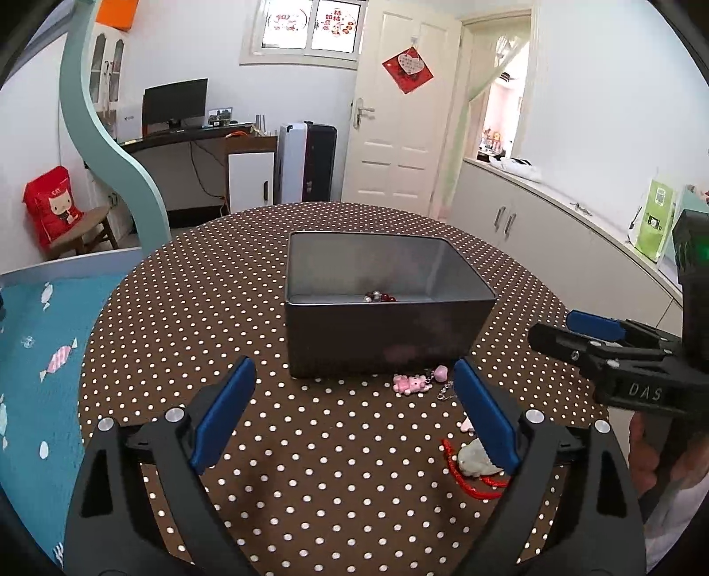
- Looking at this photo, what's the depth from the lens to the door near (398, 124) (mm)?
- That's 1869 mm.
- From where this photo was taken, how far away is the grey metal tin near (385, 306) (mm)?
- About 155 mm.
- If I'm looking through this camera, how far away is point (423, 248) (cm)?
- 24.5 cm or so.
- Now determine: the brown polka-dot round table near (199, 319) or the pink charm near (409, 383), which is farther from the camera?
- The brown polka-dot round table, it's more distant.
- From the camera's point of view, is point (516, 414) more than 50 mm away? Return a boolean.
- true
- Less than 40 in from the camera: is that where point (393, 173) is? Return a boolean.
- false
